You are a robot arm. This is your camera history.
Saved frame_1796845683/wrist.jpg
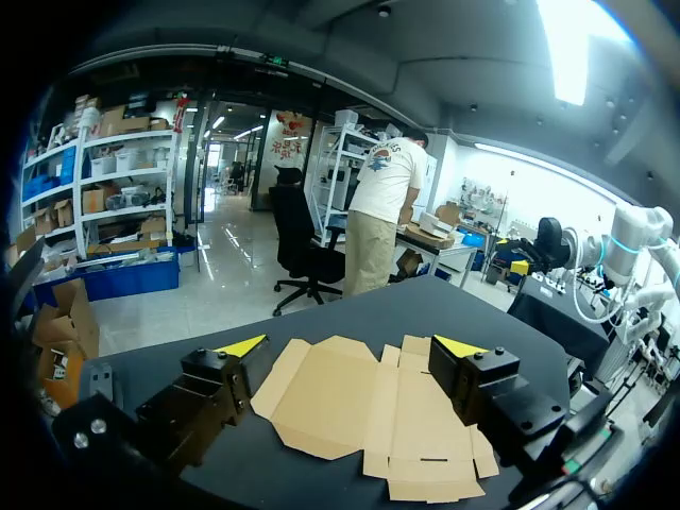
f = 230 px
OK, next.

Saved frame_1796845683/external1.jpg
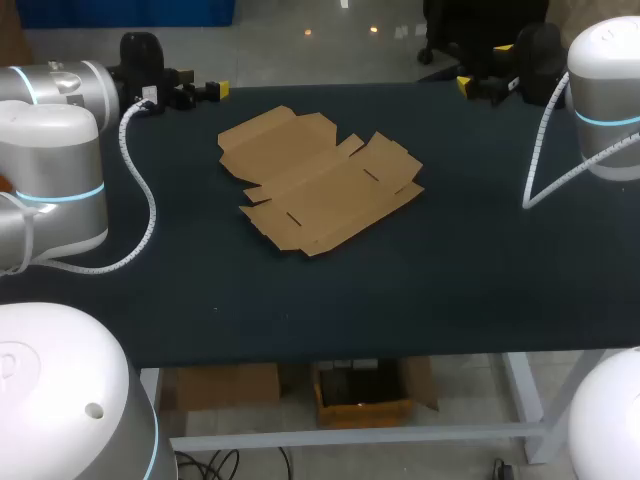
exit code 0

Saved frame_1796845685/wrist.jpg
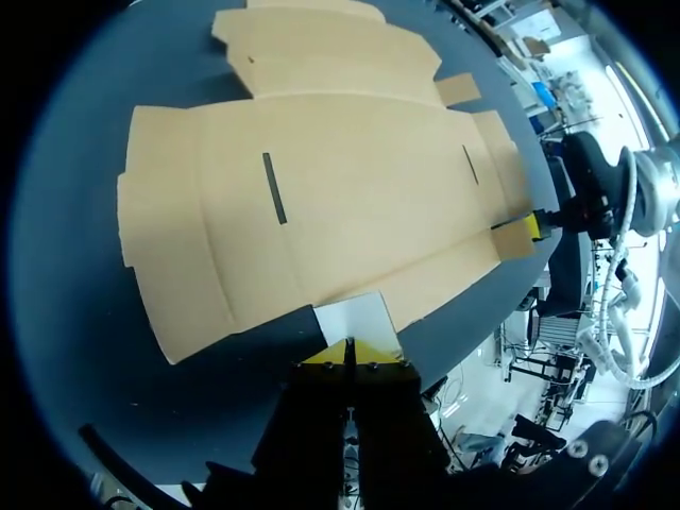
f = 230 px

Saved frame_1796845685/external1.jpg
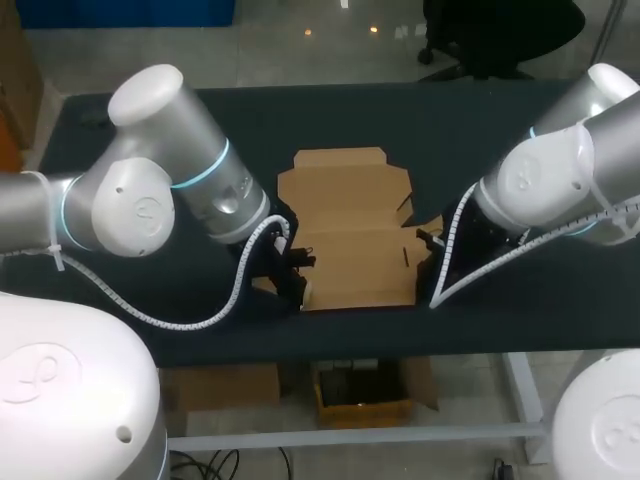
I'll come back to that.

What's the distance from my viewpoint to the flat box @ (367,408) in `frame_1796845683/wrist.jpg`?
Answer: 30.3 cm
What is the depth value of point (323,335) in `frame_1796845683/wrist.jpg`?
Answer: 46.2 cm
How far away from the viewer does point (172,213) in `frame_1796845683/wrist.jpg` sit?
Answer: 169.7 cm
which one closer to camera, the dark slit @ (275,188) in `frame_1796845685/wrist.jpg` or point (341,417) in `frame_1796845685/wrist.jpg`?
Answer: point (341,417) in `frame_1796845685/wrist.jpg`
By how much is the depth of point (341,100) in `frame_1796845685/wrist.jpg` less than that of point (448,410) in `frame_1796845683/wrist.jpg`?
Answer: 17.0 cm
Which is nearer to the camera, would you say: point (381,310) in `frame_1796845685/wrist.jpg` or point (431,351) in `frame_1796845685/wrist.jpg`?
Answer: point (381,310) in `frame_1796845685/wrist.jpg`
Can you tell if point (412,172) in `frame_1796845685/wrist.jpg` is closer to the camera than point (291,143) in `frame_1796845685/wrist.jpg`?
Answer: nope
